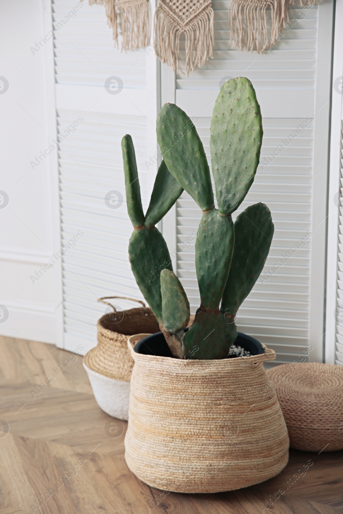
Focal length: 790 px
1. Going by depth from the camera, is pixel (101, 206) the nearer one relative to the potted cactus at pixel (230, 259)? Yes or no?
no
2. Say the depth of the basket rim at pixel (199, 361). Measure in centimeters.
approx. 180.5 centimeters
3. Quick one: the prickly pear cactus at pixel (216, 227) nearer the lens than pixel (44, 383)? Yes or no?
yes
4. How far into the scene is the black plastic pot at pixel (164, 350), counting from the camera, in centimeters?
approx. 202.1 centimeters
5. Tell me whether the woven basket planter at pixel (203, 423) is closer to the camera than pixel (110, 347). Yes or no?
yes
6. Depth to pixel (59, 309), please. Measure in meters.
approx. 2.645 meters
